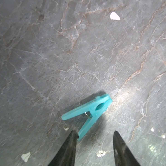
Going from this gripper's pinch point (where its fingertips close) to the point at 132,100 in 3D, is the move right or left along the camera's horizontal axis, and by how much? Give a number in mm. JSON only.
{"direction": "right", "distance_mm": 51}

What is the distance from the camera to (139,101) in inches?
4.41

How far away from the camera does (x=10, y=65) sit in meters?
0.100

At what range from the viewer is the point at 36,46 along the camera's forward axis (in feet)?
0.330

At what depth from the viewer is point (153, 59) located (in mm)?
110

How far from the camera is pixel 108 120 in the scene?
110 millimetres

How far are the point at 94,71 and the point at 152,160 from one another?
0.453 feet

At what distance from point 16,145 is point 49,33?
0.377 ft

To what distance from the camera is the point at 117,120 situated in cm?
11.1

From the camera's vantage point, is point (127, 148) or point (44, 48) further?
point (44, 48)

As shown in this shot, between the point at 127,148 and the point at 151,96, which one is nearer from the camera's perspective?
the point at 127,148

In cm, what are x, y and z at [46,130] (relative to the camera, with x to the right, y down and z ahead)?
(-3.9, 4.8, 10.6)

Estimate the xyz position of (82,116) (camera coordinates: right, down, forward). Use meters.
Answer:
(0.000, 0.036, 0.108)

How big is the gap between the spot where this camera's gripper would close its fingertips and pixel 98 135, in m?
0.020

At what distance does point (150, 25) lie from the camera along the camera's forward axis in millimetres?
108

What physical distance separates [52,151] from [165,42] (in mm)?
188

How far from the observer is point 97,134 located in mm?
110

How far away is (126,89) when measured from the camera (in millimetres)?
110

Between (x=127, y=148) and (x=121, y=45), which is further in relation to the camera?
(x=121, y=45)

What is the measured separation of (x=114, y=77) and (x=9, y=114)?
4.63 inches

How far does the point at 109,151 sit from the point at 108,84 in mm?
78

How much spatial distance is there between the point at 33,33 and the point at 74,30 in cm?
4.2

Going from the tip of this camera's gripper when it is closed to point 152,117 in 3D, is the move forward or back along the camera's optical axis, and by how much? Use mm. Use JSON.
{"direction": "forward", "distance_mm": 20}

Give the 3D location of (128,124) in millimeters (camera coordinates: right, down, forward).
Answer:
(58, 49, 113)

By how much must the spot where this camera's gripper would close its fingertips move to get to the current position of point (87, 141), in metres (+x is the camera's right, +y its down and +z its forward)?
(-0.006, 0.015, 0.015)
